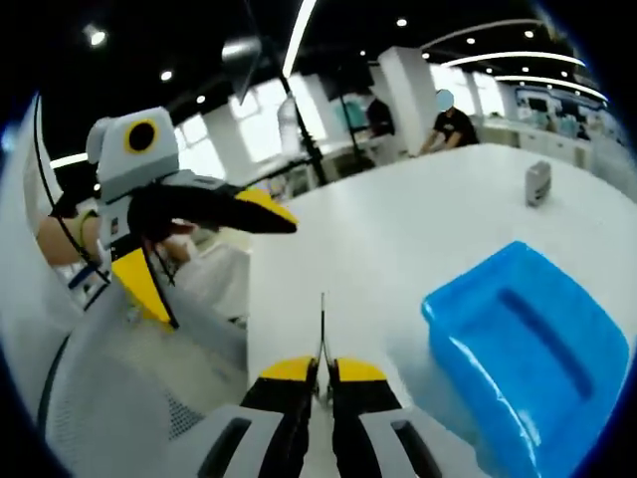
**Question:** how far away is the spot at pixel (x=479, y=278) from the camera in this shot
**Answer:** Close to 5.0 in.

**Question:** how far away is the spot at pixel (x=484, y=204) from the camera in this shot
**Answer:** Close to 11.3 in.

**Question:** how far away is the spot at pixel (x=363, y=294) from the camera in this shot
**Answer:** Close to 8.8 in.

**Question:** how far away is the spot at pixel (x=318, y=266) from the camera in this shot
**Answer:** Close to 11.7 in.

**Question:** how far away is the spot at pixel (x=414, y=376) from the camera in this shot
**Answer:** Close to 5.1 in.

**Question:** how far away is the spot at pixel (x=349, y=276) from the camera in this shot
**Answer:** Close to 10.1 in.

